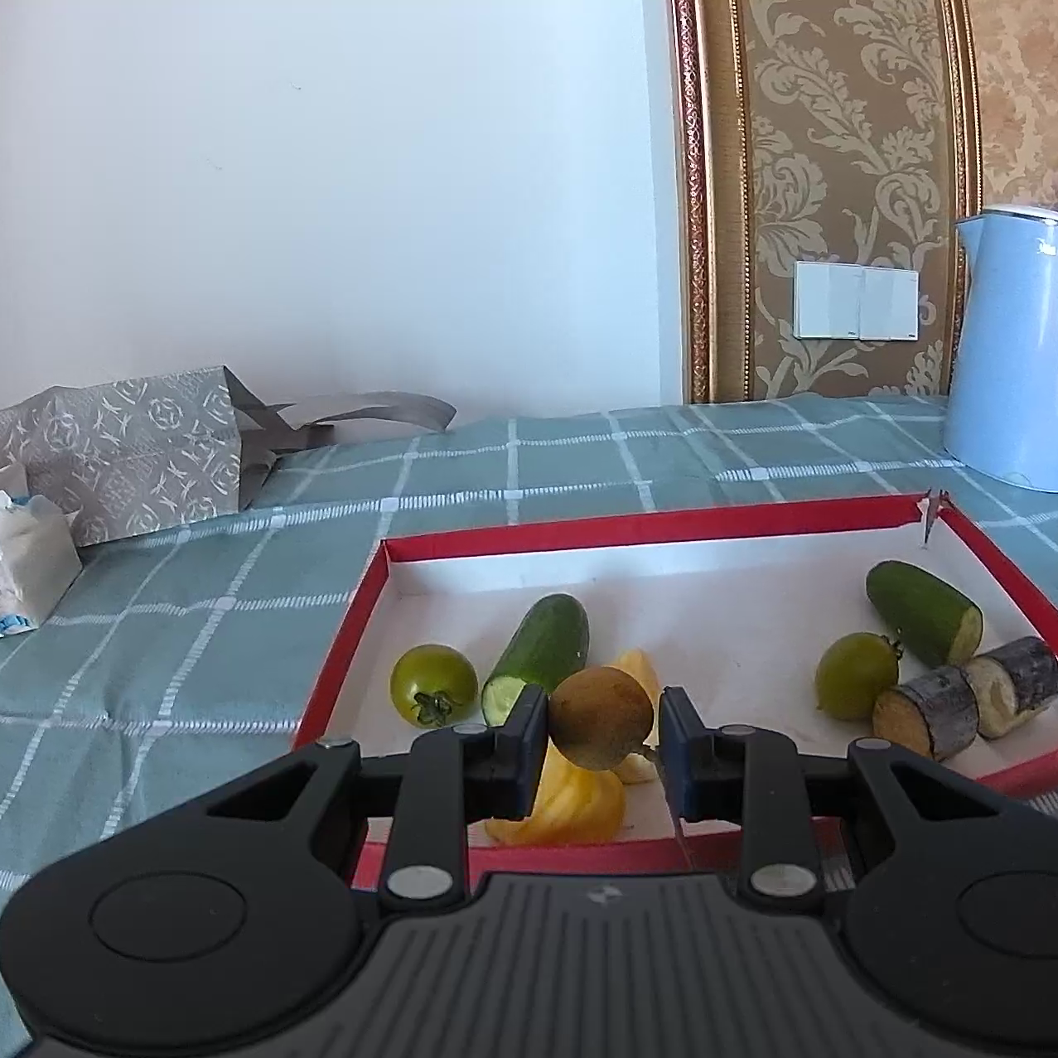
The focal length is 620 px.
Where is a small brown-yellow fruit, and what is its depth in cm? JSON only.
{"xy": [602, 716], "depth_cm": 13.7}
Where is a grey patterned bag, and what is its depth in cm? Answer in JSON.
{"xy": [137, 454], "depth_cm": 38.9}
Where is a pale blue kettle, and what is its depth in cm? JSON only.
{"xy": [1031, 413], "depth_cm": 40.5}
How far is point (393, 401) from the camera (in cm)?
52.7
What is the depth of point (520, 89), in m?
0.55
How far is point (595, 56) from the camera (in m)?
0.55
